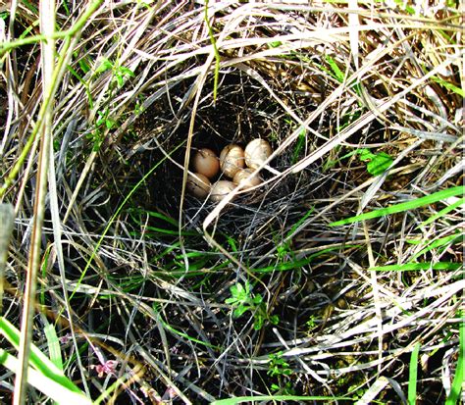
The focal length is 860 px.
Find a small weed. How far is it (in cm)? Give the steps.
Pixel: (249, 304)
Edge pixels: (230, 288), (276, 324)
Size in the image = √((276 - 230)² + (324 - 288)²) = 58 px
Real size ≈ 4.7 cm
Distance = focal length × real size / size in the image = 860 × 4.7 / 58 = 69.7 cm
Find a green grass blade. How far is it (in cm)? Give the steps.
Pixel: (279, 399)
Edge pixels: (210, 404), (354, 399)
Size in the image = √((354 - 210)² + (404 - 399)²) = 144 px
Real size ≈ 11.0 cm
Distance = focal length × real size / size in the image = 860 × 11.0 / 144 = 65.7 cm
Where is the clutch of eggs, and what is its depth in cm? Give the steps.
Pixel: (229, 168)
Edge pixels: (186, 186), (271, 149)
Size in the image = √((271 - 186)² + (186 - 149)²) = 93 px
Real size ≈ 8.9 cm
Distance = focal length × real size / size in the image = 860 × 8.9 / 93 = 82.3 cm
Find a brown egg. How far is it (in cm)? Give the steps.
Pixel: (232, 160)
Edge pixels: (229, 177), (234, 144)
Size in the image = √((234 - 229)² + (177 - 144)²) = 33 px
Real size ≈ 3.2 cm
Distance = focal length × real size / size in the image = 860 × 3.2 / 33 = 83.4 cm
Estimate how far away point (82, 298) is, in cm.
74.9
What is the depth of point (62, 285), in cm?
71.4
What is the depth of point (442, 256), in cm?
71.1
